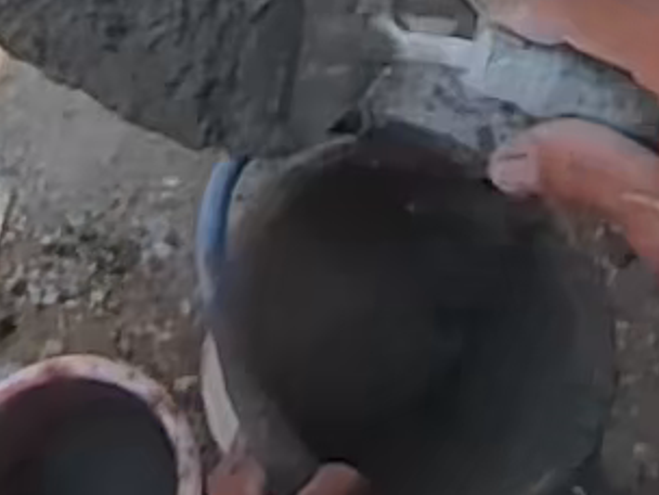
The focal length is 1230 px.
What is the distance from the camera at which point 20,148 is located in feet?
5.36

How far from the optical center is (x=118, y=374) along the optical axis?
1387 millimetres

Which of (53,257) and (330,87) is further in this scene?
(53,257)

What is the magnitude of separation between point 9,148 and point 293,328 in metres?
0.85

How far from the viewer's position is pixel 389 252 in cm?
90.2

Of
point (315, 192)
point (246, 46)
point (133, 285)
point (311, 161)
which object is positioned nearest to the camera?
point (246, 46)

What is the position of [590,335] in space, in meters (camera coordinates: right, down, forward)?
(0.186, 0.063, 0.867)

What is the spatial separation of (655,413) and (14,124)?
90.4 cm

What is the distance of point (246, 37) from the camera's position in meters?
0.39

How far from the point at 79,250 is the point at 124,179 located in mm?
109

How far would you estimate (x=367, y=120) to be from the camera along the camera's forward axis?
79.0 cm

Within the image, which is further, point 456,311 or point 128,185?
point 128,185

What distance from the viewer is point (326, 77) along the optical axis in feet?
1.34

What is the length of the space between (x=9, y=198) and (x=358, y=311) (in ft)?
2.77

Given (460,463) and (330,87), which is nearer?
(330,87)

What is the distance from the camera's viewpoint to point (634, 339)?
1.53 meters

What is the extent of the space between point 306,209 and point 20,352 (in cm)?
77.4

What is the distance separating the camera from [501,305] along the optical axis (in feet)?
2.97

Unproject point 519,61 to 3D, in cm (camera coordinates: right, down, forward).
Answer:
(5.9, -5.8, 38.3)

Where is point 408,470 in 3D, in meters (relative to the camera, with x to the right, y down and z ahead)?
(0.060, 0.168, 0.935)

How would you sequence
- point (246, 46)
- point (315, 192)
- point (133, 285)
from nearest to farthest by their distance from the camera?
point (246, 46) < point (315, 192) < point (133, 285)

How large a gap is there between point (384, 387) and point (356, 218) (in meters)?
0.13

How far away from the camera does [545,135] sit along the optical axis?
0.39m
